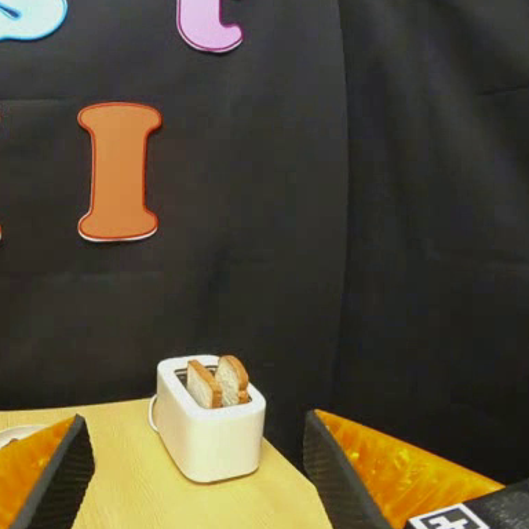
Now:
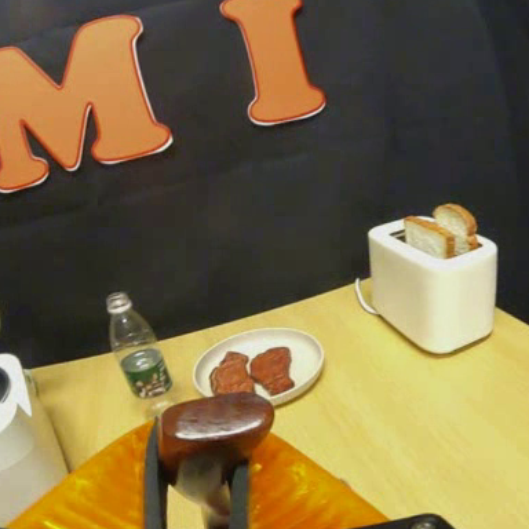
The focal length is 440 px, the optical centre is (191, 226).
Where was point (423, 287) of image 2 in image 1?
[185, 427]
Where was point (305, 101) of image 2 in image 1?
[136, 223]
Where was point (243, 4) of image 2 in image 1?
[101, 115]
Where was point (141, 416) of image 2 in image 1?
out of view
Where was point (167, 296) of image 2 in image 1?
out of view
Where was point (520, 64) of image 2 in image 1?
[374, 206]
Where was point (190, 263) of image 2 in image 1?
out of view
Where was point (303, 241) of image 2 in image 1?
[108, 353]
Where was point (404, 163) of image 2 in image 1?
[223, 290]
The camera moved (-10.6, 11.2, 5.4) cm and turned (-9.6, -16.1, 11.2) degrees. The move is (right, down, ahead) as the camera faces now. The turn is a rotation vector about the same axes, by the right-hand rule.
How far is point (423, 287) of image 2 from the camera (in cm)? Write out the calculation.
Match in image 1: (185, 427)
Lens distortion: too large to triangulate
Depth by eye: about 52.1 cm
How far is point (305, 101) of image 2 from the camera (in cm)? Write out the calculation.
Match in image 1: (136, 223)
Lens distortion: too large to triangulate
Depth by eye: about 81.1 cm
